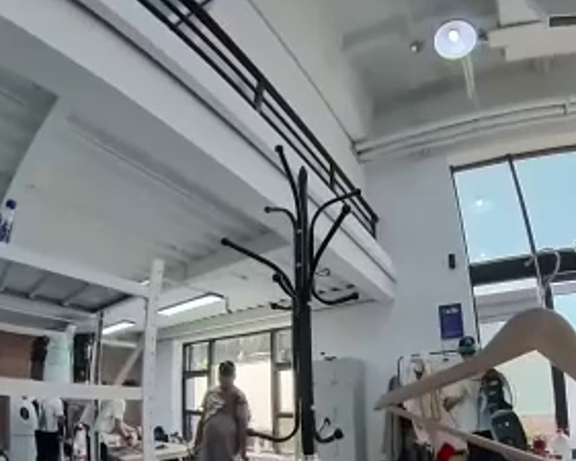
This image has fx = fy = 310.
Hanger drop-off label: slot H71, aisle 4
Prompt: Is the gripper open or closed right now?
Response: I can't tell, because the gripper's fingers aren't clearly visible in this view.

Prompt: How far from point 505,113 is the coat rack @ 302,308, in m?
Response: 4.38 m

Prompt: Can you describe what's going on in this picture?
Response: It's an upward-tilted view of a bright, high-ceilinged indoor space with a black coat stand in the middle, a wooden hanger at the lower right, white metal shelving on the left, and several people in the background.

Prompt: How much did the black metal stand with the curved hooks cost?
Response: I can't tell its price from the photo.

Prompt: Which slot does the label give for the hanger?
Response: The label gives slot H71.

